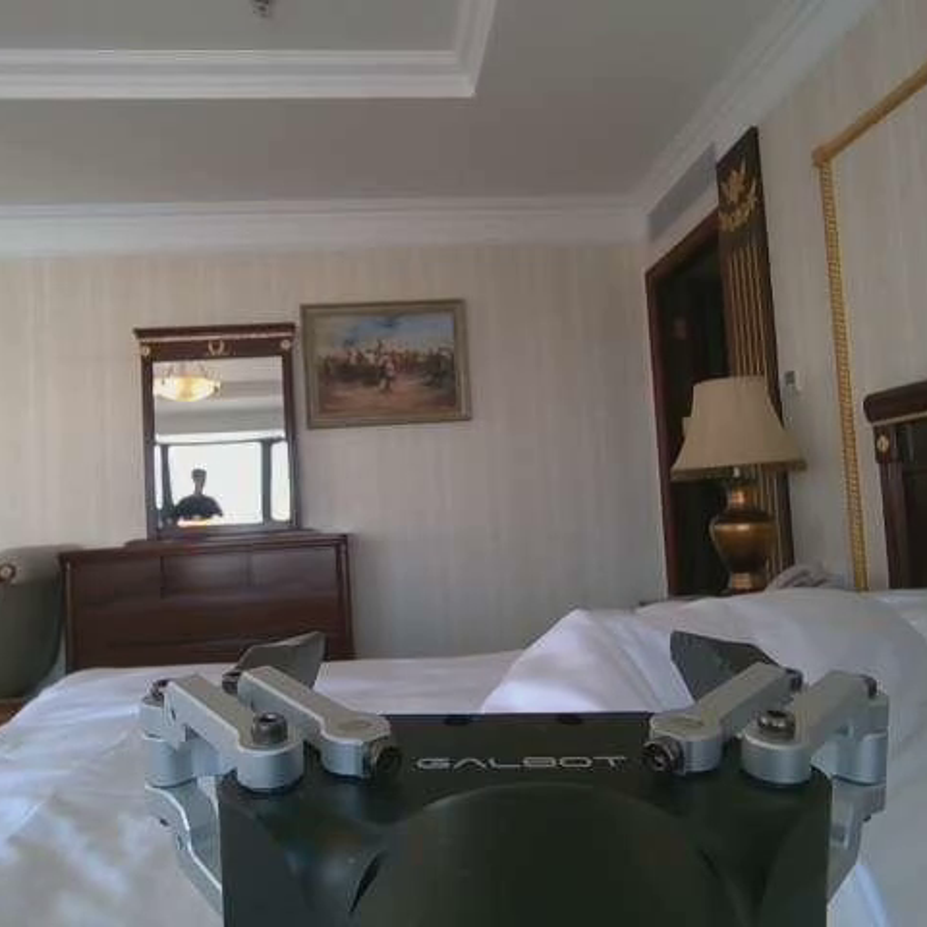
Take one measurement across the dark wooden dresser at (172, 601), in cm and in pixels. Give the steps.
Physical size ≈ 111.7 cm
Edge pixels: (66, 607), (348, 593)
Apparent size = √((348 - 66)² + (607 - 593)²) = 282 px
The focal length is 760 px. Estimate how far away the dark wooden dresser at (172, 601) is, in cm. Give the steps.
Depth = focal length · physical size / apparent size = 760 · 111.7 / 282 = 301.0 cm
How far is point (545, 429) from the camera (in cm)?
377.4
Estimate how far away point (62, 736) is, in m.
1.156
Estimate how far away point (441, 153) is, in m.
3.265
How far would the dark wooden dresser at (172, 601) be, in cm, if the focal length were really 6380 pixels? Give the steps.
Depth = focal length · physical size / apparent size = 6380 · 111.7 / 282 = 2527.1 cm
